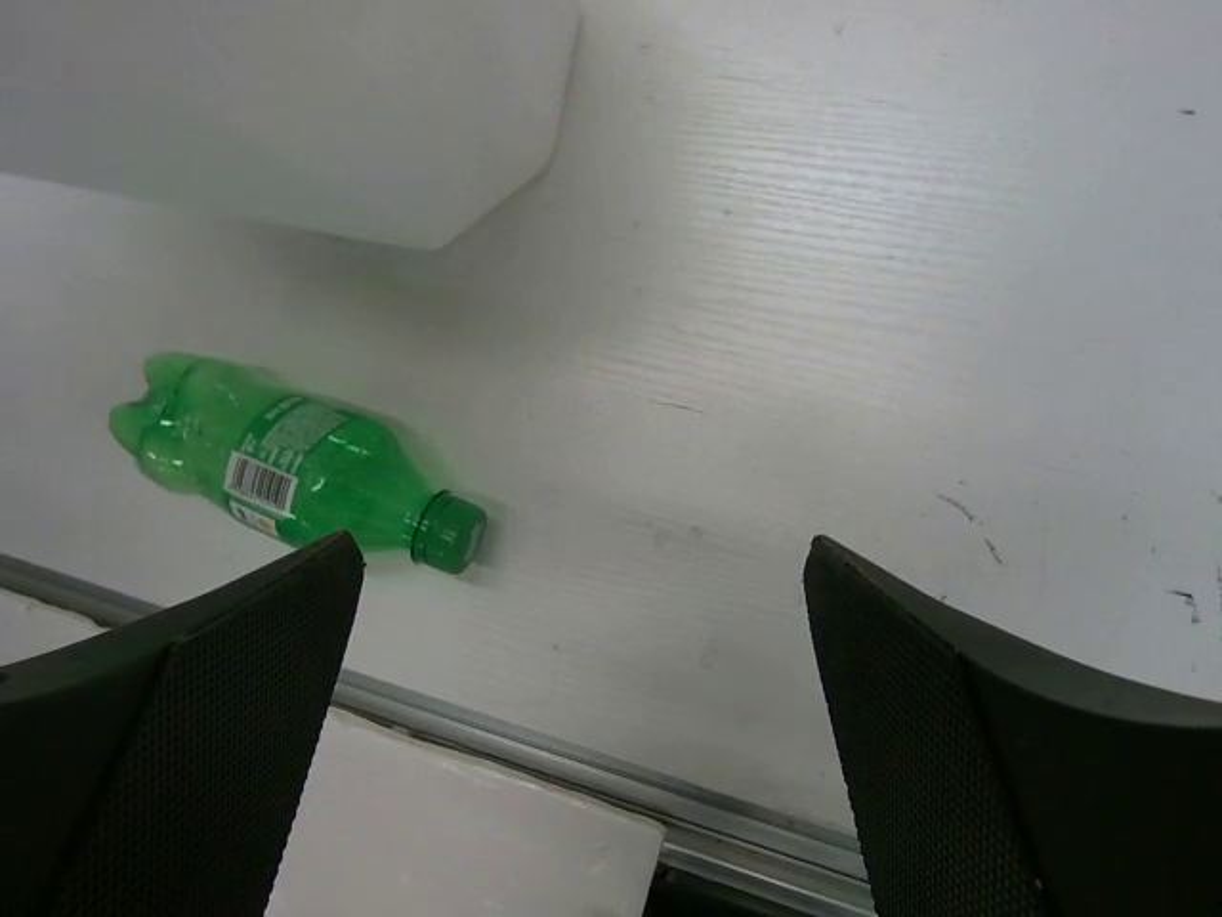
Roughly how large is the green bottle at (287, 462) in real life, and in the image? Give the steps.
Real span ~ 15.5 cm
Endpoints: (141, 400), (478, 543)
Apparent span = sqrt((478 - 141)**2 + (543 - 400)**2) = 366 px
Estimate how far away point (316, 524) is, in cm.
28.8
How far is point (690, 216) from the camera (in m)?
0.301
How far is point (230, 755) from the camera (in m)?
0.102
